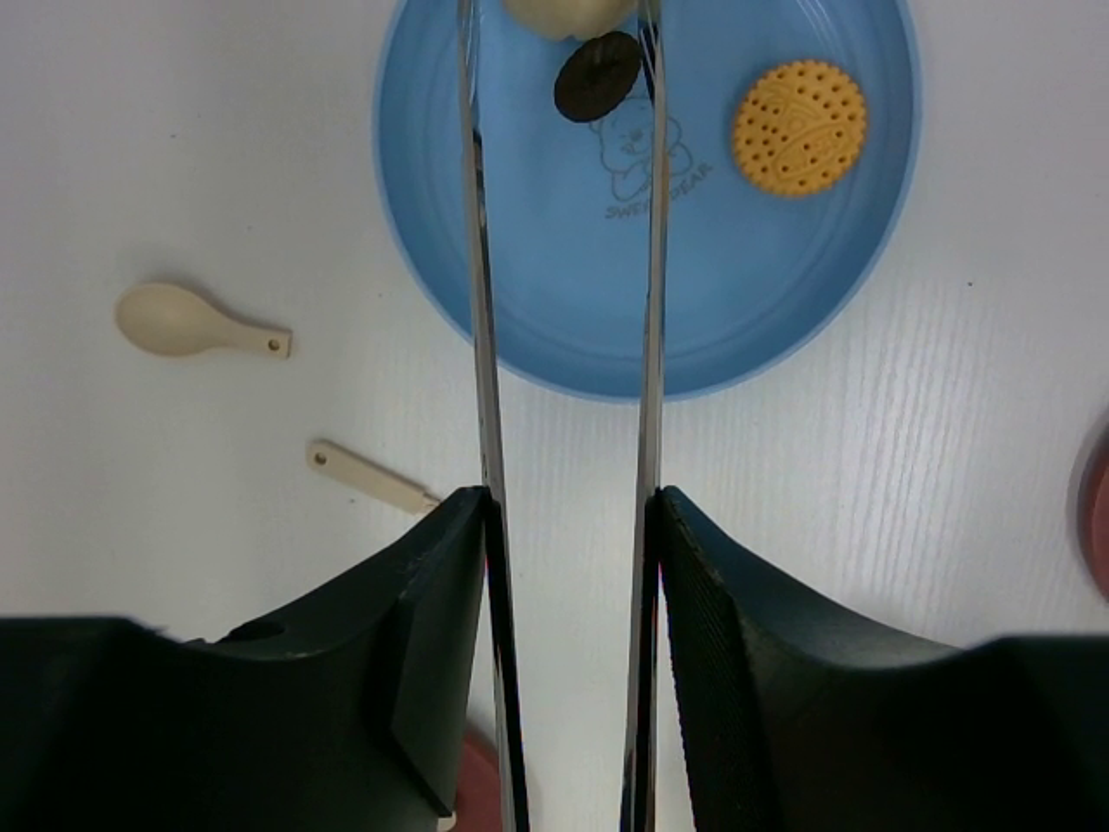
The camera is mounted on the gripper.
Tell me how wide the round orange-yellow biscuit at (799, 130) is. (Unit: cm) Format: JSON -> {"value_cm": 4.7}
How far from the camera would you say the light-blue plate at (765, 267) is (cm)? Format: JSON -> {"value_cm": 27.1}
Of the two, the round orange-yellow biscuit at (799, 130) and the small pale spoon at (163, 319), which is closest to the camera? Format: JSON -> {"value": "round orange-yellow biscuit"}
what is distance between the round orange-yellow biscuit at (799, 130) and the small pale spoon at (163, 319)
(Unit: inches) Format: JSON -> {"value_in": 11.0}
